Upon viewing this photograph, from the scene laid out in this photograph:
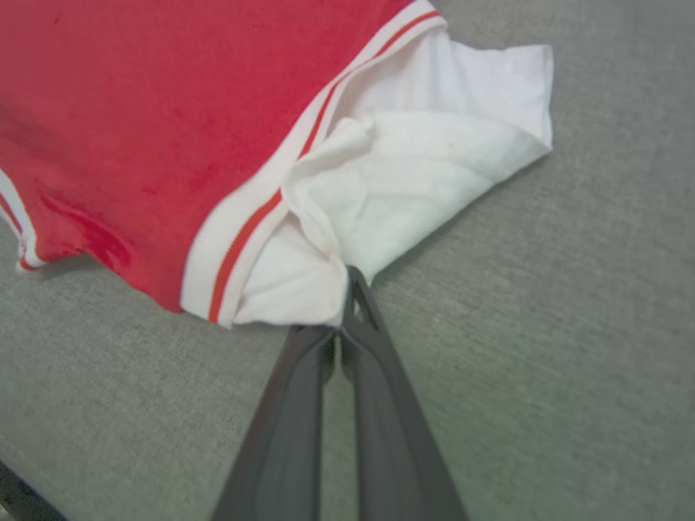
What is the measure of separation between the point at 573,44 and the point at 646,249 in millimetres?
100

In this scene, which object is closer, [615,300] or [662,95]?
[615,300]

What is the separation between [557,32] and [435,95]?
80 mm

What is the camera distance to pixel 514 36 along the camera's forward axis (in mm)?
162

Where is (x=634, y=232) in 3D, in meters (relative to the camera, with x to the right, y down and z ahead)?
(0.111, -0.011, 0.137)

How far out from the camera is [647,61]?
162 mm

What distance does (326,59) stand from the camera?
150 mm

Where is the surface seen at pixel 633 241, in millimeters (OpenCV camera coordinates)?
(110, -7, 137)

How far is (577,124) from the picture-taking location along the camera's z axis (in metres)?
0.147

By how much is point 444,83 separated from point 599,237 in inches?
3.40

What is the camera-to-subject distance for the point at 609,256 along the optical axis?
0.137 metres

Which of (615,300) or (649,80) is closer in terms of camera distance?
(615,300)

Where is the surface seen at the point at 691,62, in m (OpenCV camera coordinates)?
(0.167, -0.096, 0.165)

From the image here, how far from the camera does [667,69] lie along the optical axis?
6.38 inches

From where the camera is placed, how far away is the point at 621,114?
0.150 metres

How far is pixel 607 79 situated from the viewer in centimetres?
15.6

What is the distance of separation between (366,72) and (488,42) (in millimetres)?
62

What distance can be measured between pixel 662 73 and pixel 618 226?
87mm

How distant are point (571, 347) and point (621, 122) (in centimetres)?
10.0

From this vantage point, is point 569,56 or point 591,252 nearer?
point 591,252

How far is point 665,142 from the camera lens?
146mm
